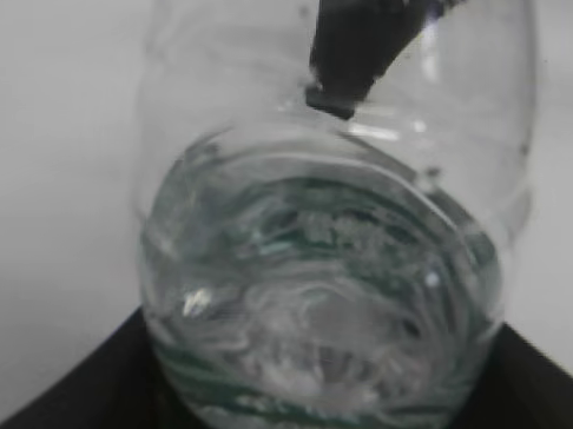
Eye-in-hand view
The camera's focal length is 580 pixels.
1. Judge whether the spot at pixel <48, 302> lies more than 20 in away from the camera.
no
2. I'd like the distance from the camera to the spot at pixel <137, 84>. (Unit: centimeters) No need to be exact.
35 cm
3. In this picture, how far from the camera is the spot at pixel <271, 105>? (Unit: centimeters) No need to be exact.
32 cm
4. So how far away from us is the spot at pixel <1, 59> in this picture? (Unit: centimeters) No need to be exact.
39 cm
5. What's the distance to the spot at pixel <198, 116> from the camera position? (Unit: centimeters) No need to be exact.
31 cm
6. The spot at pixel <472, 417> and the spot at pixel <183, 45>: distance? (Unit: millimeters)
333 mm
